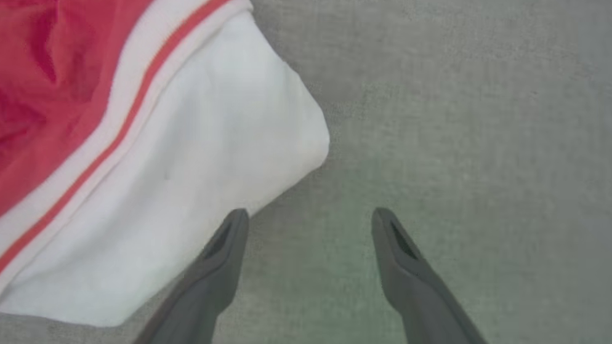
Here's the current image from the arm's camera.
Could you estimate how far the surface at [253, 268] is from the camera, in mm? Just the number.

150

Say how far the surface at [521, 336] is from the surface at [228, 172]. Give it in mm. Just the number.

170

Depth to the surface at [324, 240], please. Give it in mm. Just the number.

154

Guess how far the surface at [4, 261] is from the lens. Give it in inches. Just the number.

4.1

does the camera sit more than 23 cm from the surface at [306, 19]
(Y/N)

N.

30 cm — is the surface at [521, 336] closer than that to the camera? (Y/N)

Y.

